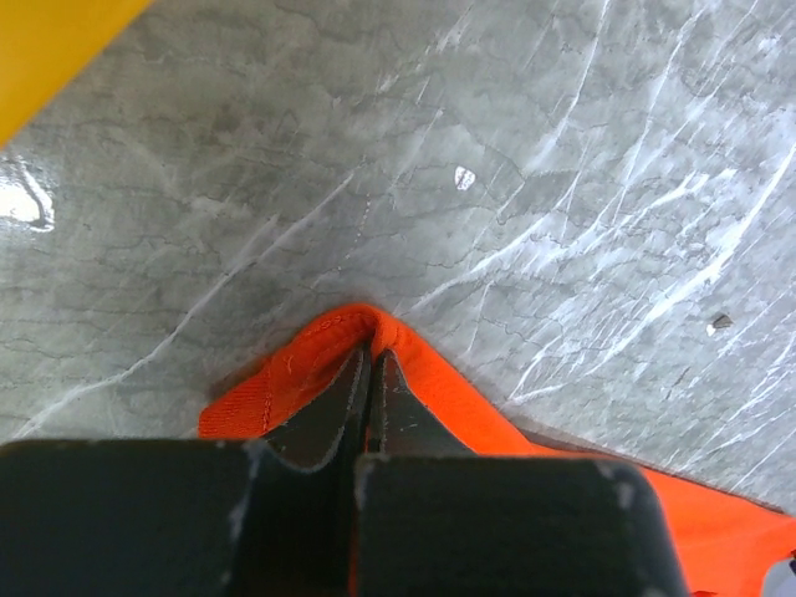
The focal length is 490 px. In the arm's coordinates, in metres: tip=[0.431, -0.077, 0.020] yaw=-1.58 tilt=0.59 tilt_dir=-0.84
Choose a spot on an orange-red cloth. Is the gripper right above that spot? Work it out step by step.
Orange-red cloth: pixel (730, 540)
Where the gripper would land: (368, 348)
Offset right in the picture ≈ 0.325 m
Offset up in the picture ≈ -0.289 m
Picture right, in the arm's axes = (cos(yaw), sin(yaw)) = (cos(-1.58), sin(-1.58)) = (-0.009, -1.000)
Picture up, in the arm's axes = (-sin(yaw), cos(yaw)) = (1.000, -0.009)
Move = offset right × picture right + offset up × picture up = 0.325 × (-0.009, -1.000) + (-0.289) × (1.000, -0.009) = (-0.292, -0.322) m
Target = tip + move = (0.431, -0.077) + (-0.292, -0.322) = (0.139, -0.399) m
Length of the move = √((-0.292)² + (-0.322)²) = 0.435 m
Lined up (within 0.02 m)? 0.435 ≥ 0.02, so no
